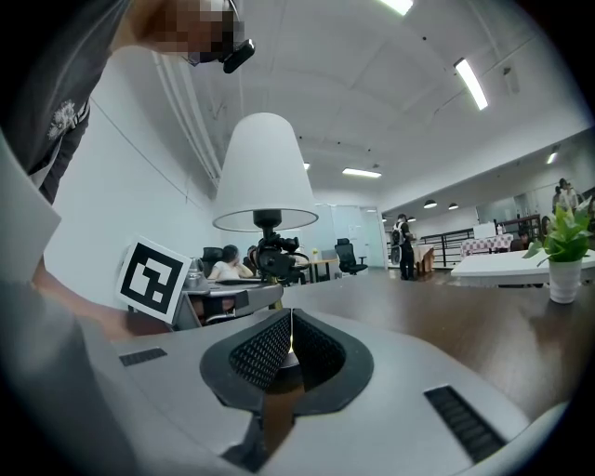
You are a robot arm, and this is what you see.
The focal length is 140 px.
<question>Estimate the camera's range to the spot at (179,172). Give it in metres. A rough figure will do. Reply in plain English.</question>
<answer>The spot at (179,172) has a depth from the camera of 1.8 m.</answer>
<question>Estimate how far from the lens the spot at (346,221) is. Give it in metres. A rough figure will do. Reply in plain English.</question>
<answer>From where the picture was taken, the spot at (346,221) is about 4.1 m away.</answer>
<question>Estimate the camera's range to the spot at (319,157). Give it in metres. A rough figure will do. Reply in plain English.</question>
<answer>From the viewpoint of this photo, the spot at (319,157) is 3.5 m away.</answer>
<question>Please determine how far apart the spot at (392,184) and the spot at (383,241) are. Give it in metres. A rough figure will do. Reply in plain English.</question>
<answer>Taking depth into account, the spot at (392,184) and the spot at (383,241) are 1.9 m apart.</answer>
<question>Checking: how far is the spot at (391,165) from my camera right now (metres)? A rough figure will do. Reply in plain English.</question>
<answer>Along the camera's viewing axis, the spot at (391,165) is 3.8 m out.</answer>
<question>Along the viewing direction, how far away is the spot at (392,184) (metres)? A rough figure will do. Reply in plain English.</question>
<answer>In this image, the depth of the spot at (392,184) is roughly 3.9 m.</answer>
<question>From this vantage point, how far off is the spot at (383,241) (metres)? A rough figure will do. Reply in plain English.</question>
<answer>From the viewpoint of this photo, the spot at (383,241) is 4.3 m away.</answer>
